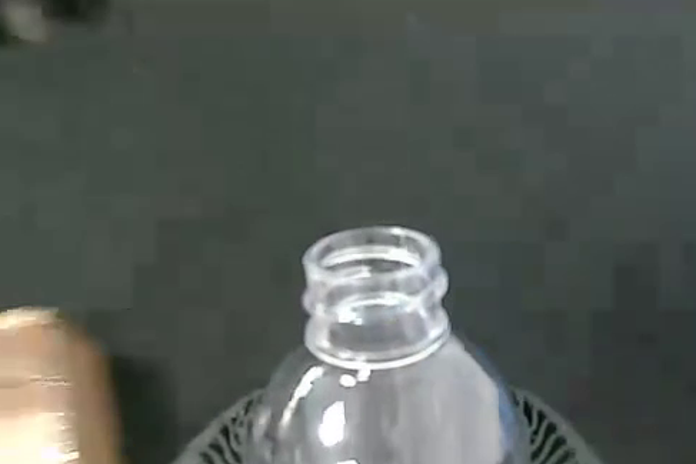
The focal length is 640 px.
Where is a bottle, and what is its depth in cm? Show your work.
Pixel: (390, 446)
Endpoints: (250, 439), (526, 439)
Apparent span = 526 − 250 = 276 px
True span ≈ 5.5 cm
Distance from the camera = focal length × true span / apparent span = 640 × 5.5 / 276 = 12.8 cm
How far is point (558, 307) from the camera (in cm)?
32.1
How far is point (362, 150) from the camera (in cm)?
36.1
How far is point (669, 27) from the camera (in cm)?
39.4
